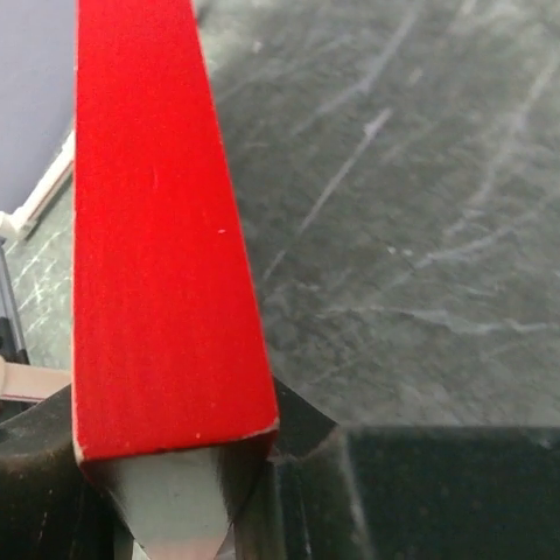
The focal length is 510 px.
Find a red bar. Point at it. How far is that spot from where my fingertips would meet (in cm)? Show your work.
Where the fingertips would meet: pixel (189, 341), depth ≈ 14.9 cm
Red bar: pixel (173, 391), depth ≈ 6.3 cm
Forward = object depth - fingertip depth = 6.3 - 14.9 = -8.6 cm
Right of the fingertips ≈ 0.1 cm
Down from the fingertips ≈ -0.5 cm
Straight-line distance = sqrt(forward^2 + right^2 + down^2) = sqrt((-8.6)^2 + 0.1^2 + (-0.5)^2) = 8.6 cm
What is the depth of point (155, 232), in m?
0.076
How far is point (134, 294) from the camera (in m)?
0.070
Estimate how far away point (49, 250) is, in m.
0.665
